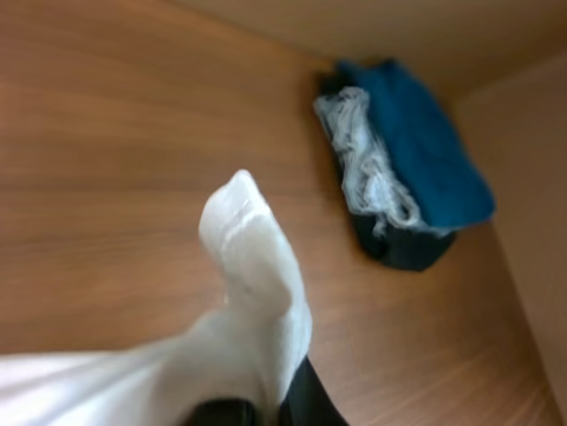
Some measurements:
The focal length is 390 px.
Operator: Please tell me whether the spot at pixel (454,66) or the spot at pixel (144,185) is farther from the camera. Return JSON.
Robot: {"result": "spot at pixel (454,66)"}
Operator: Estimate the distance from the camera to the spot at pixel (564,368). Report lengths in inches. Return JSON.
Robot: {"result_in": 29.2}
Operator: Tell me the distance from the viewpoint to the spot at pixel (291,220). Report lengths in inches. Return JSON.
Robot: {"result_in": 17.7}
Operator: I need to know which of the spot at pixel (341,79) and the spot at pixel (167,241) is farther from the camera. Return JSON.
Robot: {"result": "spot at pixel (341,79)"}
